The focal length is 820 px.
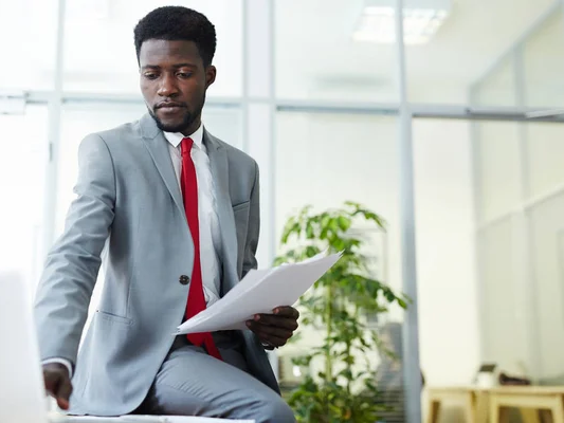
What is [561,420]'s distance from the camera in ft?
15.1

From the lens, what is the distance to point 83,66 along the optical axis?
4607mm

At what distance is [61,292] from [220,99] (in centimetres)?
332

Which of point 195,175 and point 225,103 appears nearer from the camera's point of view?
point 195,175

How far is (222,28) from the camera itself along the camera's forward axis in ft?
15.6

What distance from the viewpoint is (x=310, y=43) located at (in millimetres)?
4885

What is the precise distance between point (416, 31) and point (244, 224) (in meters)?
3.43

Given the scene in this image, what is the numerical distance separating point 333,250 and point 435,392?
3.59ft

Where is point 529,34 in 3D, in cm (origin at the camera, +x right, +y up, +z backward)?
(154, 110, -508)

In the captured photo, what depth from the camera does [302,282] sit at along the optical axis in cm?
157

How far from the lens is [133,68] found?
15.2ft

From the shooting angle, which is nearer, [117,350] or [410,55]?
[117,350]

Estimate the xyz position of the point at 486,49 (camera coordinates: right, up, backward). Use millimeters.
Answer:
(1261, 1003, -5064)

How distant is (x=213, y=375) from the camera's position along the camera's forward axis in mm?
1506

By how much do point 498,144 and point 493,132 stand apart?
77mm

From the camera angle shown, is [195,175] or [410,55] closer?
[195,175]

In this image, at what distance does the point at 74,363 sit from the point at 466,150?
12.8 feet

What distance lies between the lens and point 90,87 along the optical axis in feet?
15.0

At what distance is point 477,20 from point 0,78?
9.31 ft

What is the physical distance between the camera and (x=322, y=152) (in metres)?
4.72

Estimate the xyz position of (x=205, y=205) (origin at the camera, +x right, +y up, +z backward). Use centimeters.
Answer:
(-16, 1, -177)
